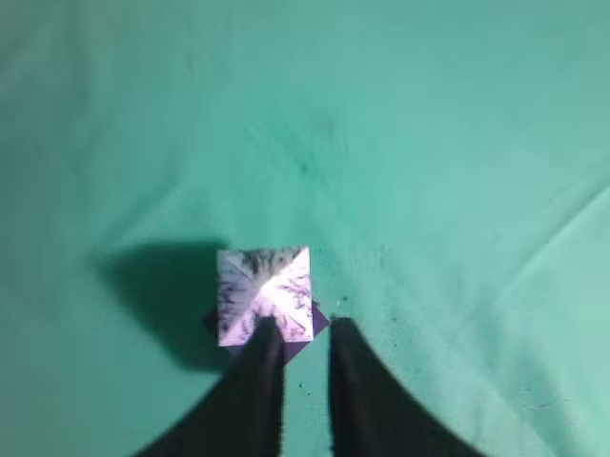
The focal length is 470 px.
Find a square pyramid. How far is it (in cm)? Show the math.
Location: (263, 283)
Opposite edges: (218, 298), (311, 293)
Size in pixels = √((311 - 218)² + (298 - 293)²) = 93 px
Real size ≈ 6.1 cm
Distance from the camera = focal length × real size / size in pixels = 470 × 6.1 / 93 = 30.8 cm
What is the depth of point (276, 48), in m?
0.455
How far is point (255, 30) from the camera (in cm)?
45.9
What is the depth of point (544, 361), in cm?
39.4
